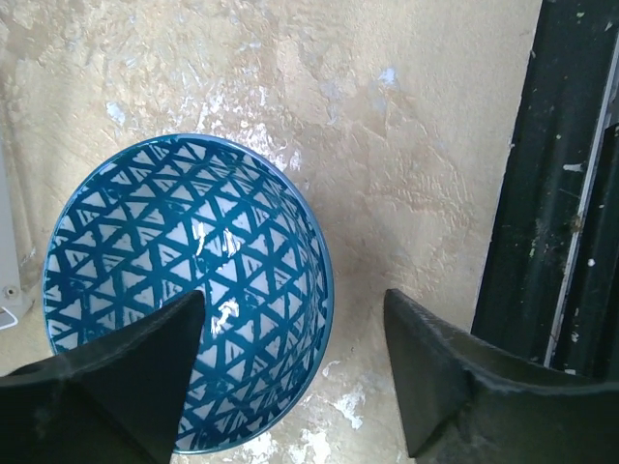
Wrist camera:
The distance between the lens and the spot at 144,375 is 9.4 centimetres.
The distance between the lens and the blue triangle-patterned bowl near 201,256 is 18.4 centimetres.
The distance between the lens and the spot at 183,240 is 18.3 centimetres.
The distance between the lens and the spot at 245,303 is 18.0 centimetres.
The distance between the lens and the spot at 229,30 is 19.7 centimetres.
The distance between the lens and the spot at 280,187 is 13.1 centimetres.
